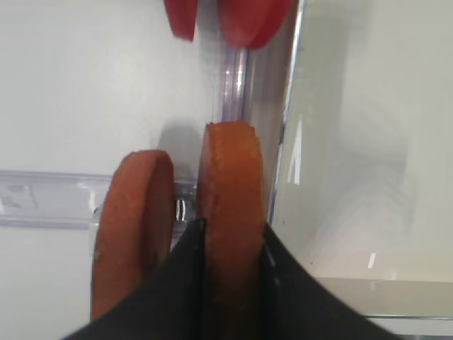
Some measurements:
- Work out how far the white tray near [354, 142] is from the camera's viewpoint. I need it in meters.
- 0.205 m
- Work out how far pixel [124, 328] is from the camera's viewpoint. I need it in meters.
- 0.060 m
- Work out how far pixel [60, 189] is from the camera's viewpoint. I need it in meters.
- 0.204 m
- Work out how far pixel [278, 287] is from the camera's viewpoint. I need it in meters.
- 0.077 m
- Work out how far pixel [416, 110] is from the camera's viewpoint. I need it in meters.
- 0.200 m
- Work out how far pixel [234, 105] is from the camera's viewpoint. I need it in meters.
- 0.196 m
